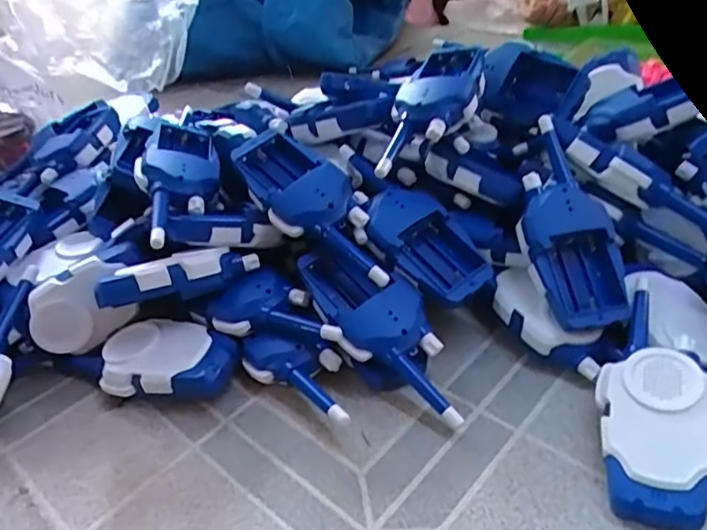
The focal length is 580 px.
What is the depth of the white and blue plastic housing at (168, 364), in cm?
44.8
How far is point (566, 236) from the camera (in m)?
0.399
